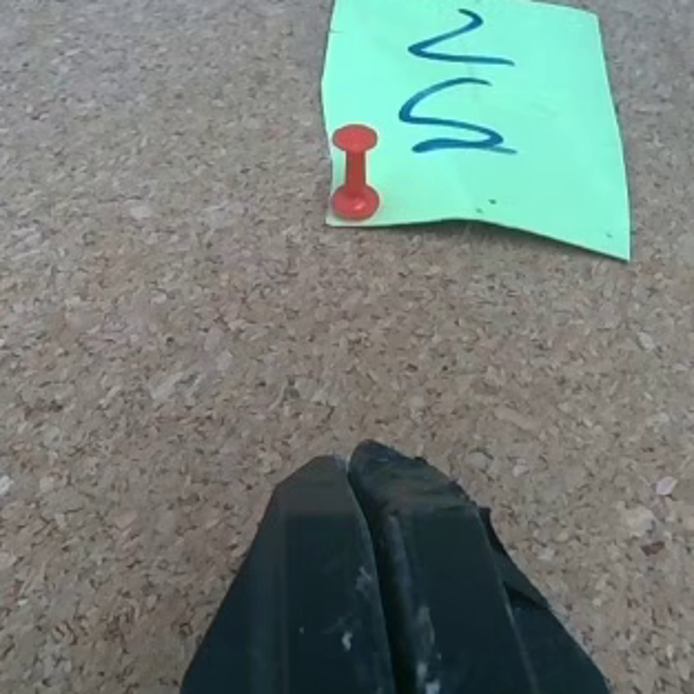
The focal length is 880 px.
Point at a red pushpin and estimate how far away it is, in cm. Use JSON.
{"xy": [353, 174], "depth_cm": 13.3}
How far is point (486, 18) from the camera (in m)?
0.18
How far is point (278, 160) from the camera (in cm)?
14.6
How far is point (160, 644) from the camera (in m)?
0.09
